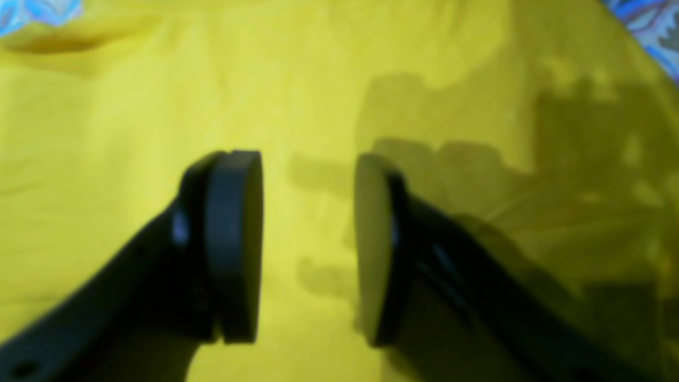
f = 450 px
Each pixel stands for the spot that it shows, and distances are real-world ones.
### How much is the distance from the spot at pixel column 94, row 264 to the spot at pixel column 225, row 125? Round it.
11 centimetres

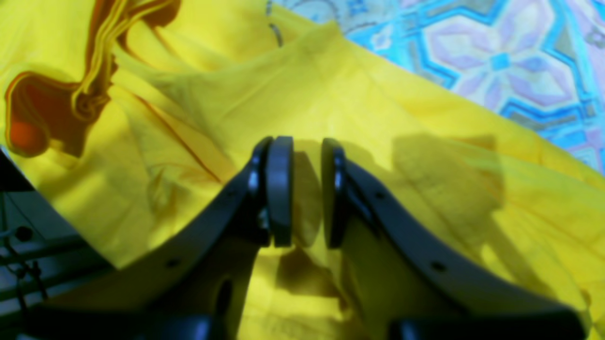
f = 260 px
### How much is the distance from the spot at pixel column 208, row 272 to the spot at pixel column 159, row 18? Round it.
17 centimetres

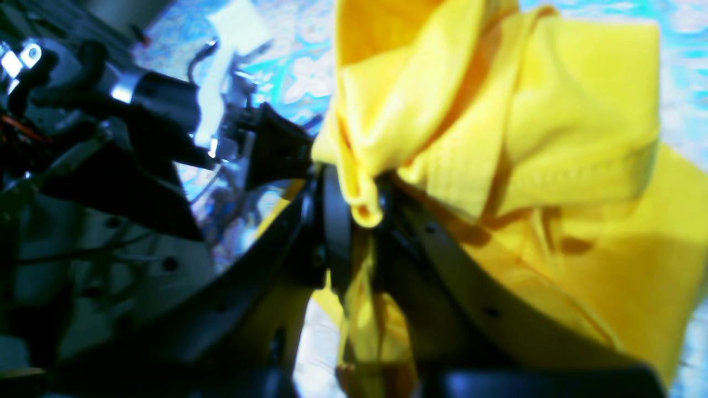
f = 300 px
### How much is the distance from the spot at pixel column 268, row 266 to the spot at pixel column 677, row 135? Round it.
26 centimetres

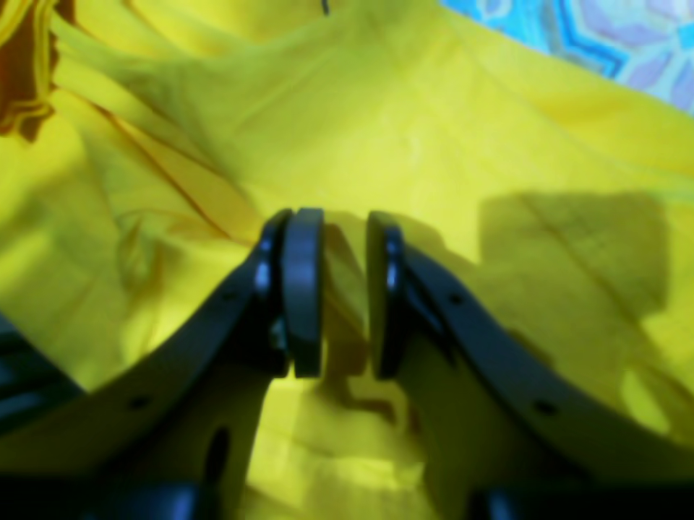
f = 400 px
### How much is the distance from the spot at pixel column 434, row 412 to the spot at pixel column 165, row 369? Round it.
5 centimetres

